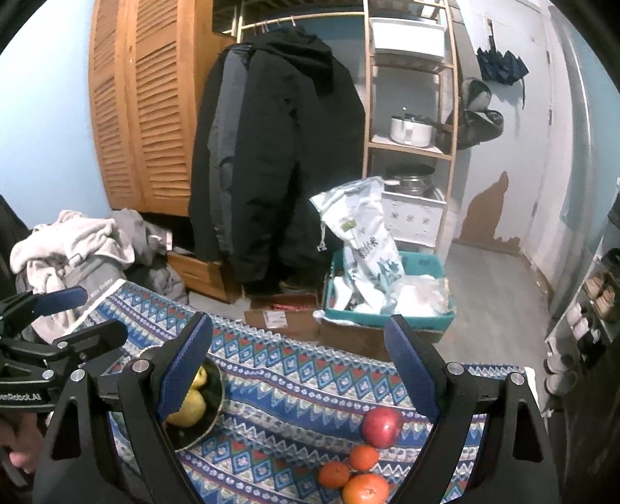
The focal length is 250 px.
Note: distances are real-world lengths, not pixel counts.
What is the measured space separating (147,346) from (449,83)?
1319 millimetres

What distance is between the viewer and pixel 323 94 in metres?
0.666

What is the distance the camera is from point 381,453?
0.949 ft

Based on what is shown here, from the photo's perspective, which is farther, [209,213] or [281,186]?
[209,213]

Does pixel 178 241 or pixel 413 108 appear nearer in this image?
pixel 413 108

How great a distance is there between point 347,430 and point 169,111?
0.990 meters

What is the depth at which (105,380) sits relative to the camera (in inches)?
2.21

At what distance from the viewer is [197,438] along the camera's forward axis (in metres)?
0.257

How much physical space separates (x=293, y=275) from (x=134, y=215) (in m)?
0.742

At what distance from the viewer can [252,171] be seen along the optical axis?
0.577 m

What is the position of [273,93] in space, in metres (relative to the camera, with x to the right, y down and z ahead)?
(-0.087, -0.403, 0.526)

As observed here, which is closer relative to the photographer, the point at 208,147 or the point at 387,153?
the point at 208,147

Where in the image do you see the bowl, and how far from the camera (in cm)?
(211,417), 30.5 cm

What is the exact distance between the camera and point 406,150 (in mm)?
682

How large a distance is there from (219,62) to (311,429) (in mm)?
931

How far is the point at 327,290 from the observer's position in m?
0.689

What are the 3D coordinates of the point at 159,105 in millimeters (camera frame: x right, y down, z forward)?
(-517, -515, 624)

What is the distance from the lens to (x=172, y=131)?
0.669 meters

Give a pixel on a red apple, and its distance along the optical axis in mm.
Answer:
(381, 426), 286 mm
